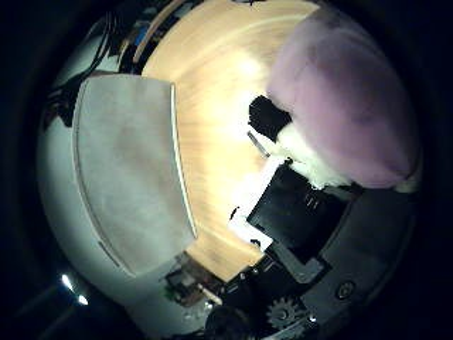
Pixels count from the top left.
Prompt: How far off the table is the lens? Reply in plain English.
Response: It's 0.087 metres up.

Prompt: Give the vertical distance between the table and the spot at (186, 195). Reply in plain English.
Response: Its height is 0.000 metres.

